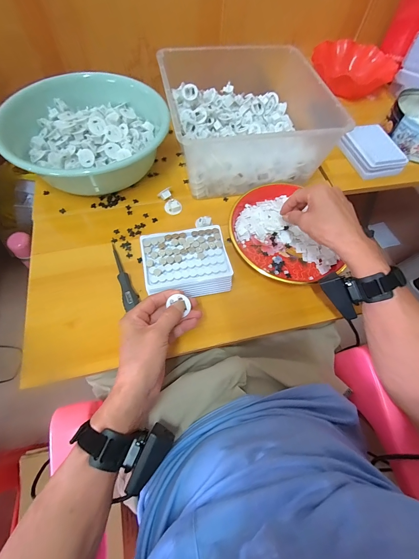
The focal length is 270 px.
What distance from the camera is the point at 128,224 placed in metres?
0.490

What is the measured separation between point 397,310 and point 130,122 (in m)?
0.587

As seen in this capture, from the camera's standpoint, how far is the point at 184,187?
1.761ft

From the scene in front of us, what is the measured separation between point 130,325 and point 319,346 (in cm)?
32.8

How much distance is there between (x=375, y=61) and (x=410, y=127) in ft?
1.078

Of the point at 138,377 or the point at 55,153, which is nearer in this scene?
the point at 138,377

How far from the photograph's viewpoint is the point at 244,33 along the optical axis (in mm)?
742

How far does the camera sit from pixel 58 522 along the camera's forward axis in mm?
245

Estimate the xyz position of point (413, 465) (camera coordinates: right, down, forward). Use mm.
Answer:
(261, 237, 339)

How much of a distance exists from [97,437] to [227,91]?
666mm

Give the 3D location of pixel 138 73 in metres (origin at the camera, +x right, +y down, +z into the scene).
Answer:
(-0.208, -0.604, 0.779)

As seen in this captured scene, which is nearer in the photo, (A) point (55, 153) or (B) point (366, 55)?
(A) point (55, 153)

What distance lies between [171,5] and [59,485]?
1006mm

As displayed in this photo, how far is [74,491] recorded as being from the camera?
0.259 metres

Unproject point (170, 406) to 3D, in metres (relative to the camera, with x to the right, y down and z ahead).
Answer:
(-0.054, 0.176, 0.367)

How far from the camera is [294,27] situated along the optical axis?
0.756 metres

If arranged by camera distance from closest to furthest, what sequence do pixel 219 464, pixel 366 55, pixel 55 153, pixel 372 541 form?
pixel 372 541
pixel 219 464
pixel 55 153
pixel 366 55

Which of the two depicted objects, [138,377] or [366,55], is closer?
[138,377]

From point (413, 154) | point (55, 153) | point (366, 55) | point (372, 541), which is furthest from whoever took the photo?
point (366, 55)

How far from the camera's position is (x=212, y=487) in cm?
26.9

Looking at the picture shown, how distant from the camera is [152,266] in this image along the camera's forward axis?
1.300 feet

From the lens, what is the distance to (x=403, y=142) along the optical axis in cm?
60.2
